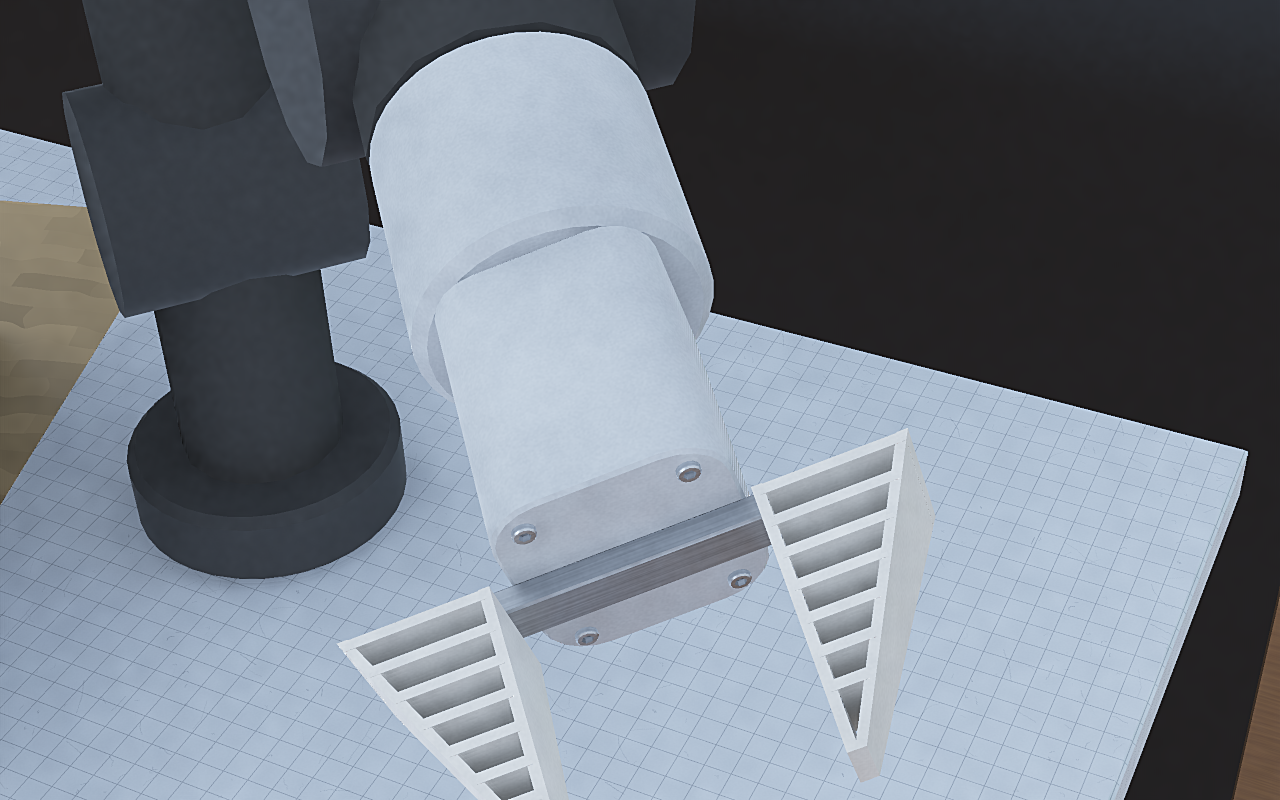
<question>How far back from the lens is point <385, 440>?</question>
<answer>89.2 cm.</answer>
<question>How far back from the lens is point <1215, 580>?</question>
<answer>128.3 cm.</answer>
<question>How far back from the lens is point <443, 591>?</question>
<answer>87.0 cm.</answer>
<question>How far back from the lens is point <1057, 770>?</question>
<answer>78.5 cm.</answer>
